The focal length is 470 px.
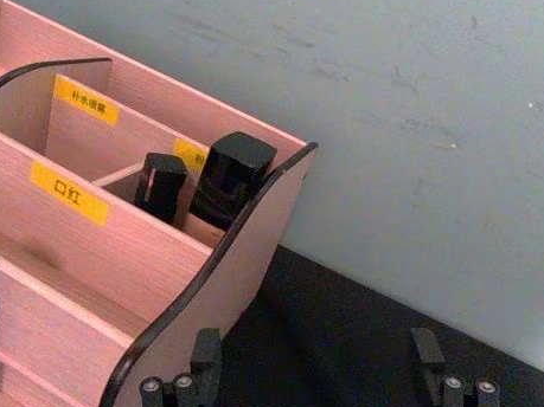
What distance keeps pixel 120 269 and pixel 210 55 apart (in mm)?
233

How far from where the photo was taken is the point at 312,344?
34.5 cm

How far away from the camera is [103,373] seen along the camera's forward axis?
0.193 meters

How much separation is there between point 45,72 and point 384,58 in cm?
24.3

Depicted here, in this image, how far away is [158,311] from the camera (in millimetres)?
250

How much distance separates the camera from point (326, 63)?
1.252 ft

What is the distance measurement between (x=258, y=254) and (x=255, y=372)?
3.04 inches

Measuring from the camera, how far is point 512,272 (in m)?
0.398

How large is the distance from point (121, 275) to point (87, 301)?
0.97 inches

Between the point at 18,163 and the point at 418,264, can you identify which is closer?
the point at 18,163

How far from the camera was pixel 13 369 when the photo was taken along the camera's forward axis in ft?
0.731

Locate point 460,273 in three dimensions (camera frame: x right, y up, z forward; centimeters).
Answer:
(17.0, -6.4, 41.4)

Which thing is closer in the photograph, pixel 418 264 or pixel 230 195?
pixel 230 195

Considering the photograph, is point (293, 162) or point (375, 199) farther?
point (375, 199)

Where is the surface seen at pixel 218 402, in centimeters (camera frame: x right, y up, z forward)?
(-3.1, -11.8, 27.9)

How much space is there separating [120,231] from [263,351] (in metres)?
0.141

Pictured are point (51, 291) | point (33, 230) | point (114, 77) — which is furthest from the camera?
point (114, 77)

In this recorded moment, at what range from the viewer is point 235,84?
415mm

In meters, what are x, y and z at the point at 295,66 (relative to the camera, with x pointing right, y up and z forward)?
(0.020, 0.116, 0.391)

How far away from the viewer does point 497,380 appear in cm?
38.7

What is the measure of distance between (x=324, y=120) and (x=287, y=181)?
0.147 metres

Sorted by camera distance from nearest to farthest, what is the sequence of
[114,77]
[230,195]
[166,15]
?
[230,195] < [114,77] < [166,15]

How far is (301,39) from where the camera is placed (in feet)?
1.251
